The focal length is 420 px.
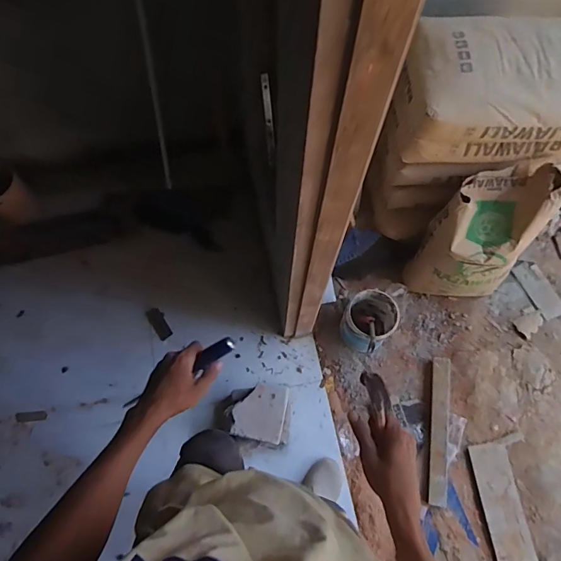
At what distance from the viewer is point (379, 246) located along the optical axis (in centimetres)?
163.8

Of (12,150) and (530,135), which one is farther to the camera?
(12,150)

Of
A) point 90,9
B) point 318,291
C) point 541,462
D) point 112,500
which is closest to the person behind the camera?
point 112,500

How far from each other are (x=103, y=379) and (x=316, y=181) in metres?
1.25

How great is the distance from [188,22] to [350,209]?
3.173 feet

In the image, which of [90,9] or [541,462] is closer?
[90,9]

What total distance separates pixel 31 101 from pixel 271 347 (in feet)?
3.84

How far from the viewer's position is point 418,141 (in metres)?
1.24

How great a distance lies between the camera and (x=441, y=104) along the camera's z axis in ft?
3.78

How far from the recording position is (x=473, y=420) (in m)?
1.49

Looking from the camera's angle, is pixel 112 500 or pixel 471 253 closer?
pixel 112 500

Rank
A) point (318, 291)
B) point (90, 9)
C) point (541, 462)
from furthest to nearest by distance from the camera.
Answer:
point (541, 462), point (90, 9), point (318, 291)

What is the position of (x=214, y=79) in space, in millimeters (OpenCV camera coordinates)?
(-223, -681, 1429)

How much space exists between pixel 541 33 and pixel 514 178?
400 mm

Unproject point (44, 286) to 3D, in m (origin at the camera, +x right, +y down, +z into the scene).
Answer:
(-0.897, 0.023, 1.601)

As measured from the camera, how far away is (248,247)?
1643 mm

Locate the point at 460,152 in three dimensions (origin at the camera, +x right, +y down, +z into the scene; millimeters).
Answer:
(545, -386, 1275)

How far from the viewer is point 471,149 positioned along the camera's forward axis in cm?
126.5

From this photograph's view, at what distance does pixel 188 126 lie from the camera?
150.2cm

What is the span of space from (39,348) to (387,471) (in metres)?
1.41

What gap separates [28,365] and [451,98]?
1.64 metres

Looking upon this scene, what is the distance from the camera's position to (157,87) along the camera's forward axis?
4.668 feet

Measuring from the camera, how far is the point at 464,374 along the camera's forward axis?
1525 mm
